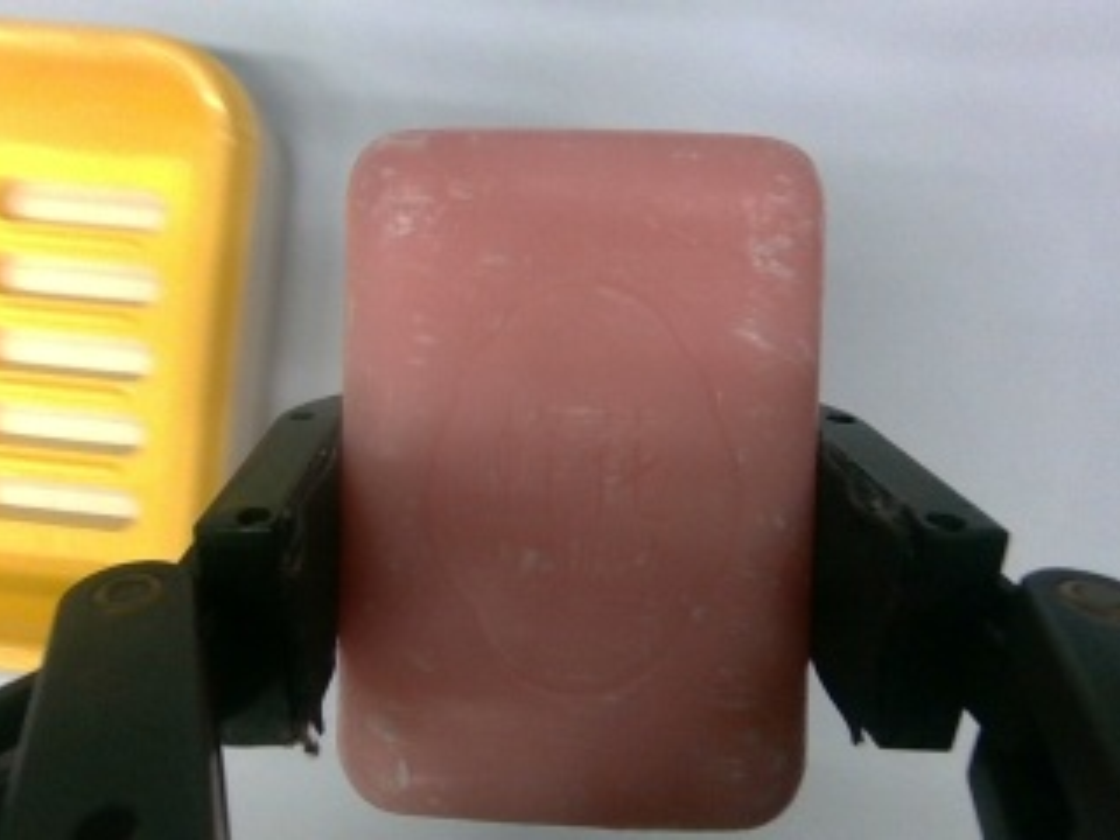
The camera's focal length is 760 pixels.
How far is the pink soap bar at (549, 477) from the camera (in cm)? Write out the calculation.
True size ≈ 4.8 cm
Edges: (343, 472), (812, 485)
Apparent size = sqrt((812 - 343)^2 + (485 - 472)^2) = 469 px
Distance from the camera = focal length * true size / apparent size = 760 * 4.8 / 469 = 7.8 cm
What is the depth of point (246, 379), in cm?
16.6
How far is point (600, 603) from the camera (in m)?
0.075
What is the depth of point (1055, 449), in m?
0.182
